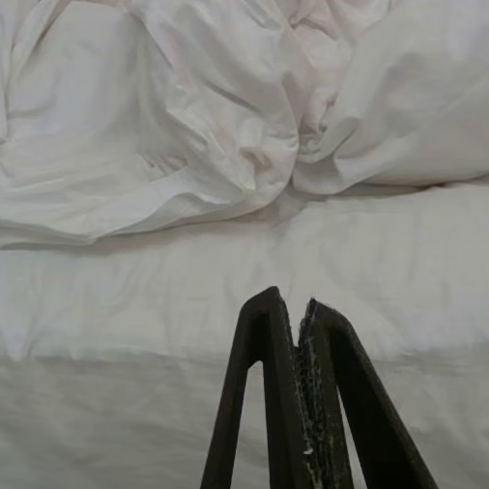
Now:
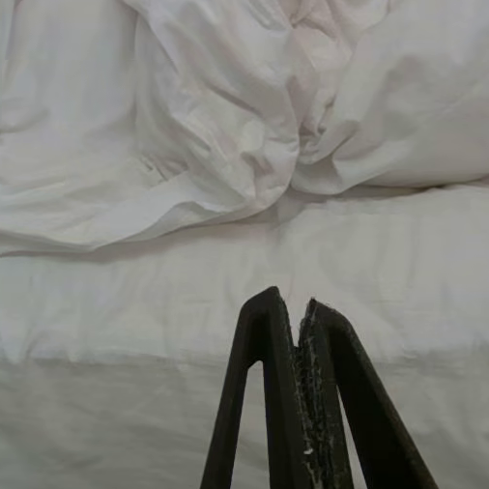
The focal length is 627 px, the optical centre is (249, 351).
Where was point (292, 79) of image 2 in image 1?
[288, 76]
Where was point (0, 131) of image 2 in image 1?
[11, 128]
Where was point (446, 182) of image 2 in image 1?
[447, 180]
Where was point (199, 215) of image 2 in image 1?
[198, 207]
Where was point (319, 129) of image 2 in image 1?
[320, 127]
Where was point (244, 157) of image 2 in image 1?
[242, 152]
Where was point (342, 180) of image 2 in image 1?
[343, 178]
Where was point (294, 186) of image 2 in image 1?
[295, 184]
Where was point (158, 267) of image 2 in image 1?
[159, 264]
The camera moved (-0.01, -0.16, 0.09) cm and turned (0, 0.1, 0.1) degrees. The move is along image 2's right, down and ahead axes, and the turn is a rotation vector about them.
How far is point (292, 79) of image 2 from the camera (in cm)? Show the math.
Match in image 1: (288, 76)
Lens distortion: small
Corrected for the turn = (288, 76) rotated by (0, -0.1, -0.1) degrees = (286, 76)
Disparity in x = 286 - 292 = -6 px, too small to triangulate
Depth: about 40.0 cm
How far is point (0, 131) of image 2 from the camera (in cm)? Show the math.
Match in image 1: (11, 128)
Lens distortion: small
Corrected for the turn = (11, 128) rotated by (0, -0.1, -0.1) degrees = (9, 128)
Disparity in x = 9 - 0 = 9 px, too small to triangulate
Depth: about 47.6 cm
